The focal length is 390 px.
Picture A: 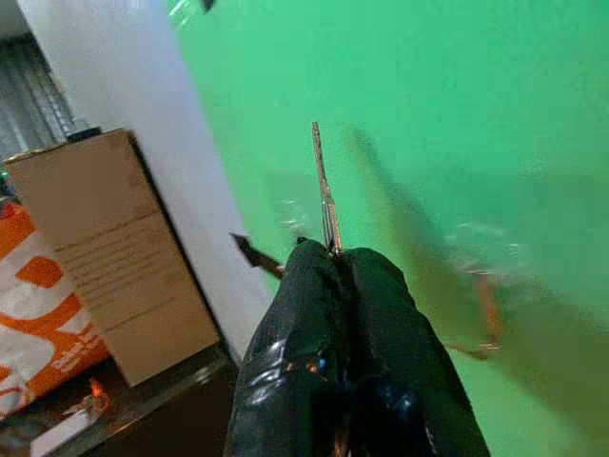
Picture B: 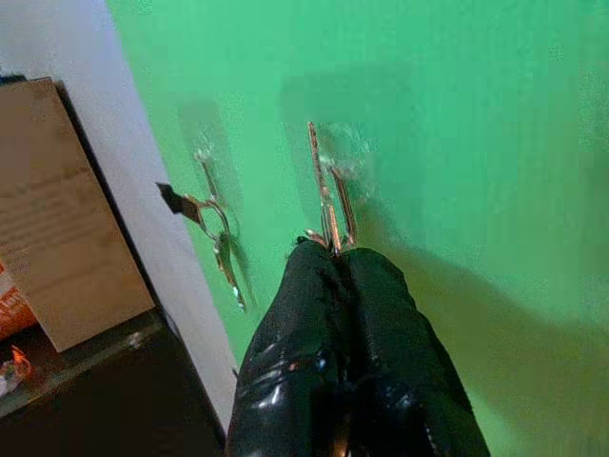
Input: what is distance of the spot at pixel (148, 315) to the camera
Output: Somewhere near 66.9 cm.
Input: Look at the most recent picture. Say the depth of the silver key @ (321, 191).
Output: I'd say 11.8 cm.
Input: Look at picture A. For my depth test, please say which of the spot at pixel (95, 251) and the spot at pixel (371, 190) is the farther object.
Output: The spot at pixel (95, 251) is farther.
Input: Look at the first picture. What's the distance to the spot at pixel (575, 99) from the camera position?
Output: Close to 6.3 cm.
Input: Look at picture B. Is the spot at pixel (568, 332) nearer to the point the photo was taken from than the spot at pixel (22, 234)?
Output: yes
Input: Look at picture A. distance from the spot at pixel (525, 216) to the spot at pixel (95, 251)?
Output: Roughly 61.2 cm.
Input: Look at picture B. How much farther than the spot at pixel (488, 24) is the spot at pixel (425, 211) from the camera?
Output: That's about 2.7 cm.
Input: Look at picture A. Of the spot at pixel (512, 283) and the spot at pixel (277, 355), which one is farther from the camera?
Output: I think the spot at pixel (512, 283).
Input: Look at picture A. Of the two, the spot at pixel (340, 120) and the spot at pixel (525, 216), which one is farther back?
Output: The spot at pixel (340, 120) is the farther one.
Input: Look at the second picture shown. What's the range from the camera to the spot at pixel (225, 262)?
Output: Maybe 20.8 cm.
